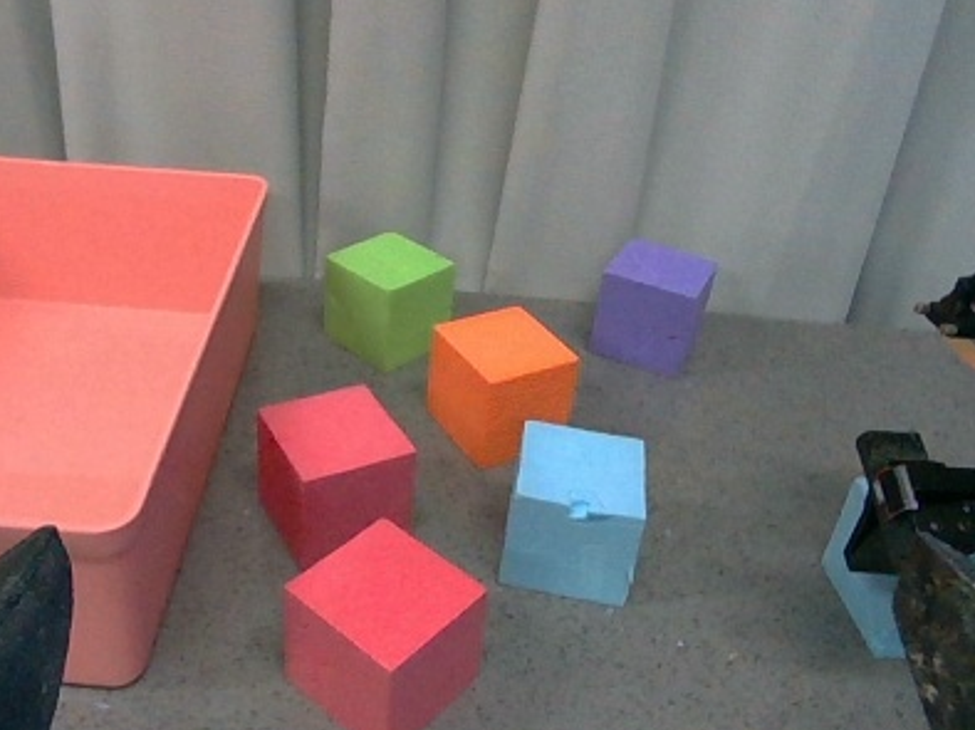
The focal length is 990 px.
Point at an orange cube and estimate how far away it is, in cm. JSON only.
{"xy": [503, 372], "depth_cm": 53.0}
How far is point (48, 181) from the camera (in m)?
0.630
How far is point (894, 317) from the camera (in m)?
0.728
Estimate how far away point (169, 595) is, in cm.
45.5
